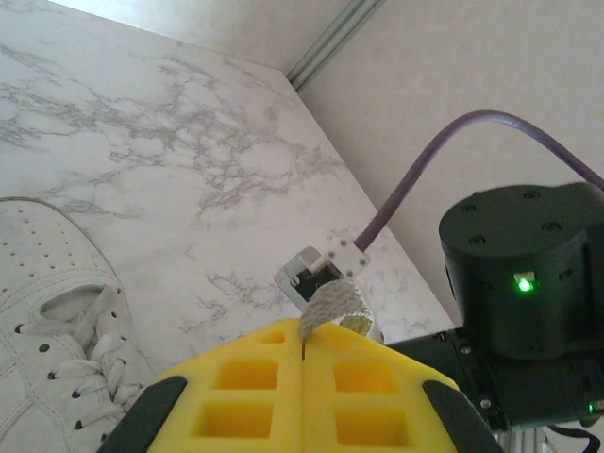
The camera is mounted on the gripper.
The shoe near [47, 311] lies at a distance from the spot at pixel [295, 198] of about 35.4 centimetres.
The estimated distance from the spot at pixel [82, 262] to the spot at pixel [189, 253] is 13.4 centimetres.
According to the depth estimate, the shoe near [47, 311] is 16.7 centimetres from the camera.
